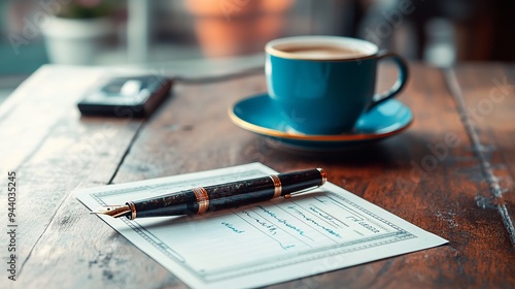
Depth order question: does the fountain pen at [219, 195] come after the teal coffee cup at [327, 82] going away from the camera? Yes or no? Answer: no
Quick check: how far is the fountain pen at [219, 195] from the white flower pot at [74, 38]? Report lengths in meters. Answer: About 1.268 m apart.
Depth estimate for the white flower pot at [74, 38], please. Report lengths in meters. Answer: It's 1.882 m away.
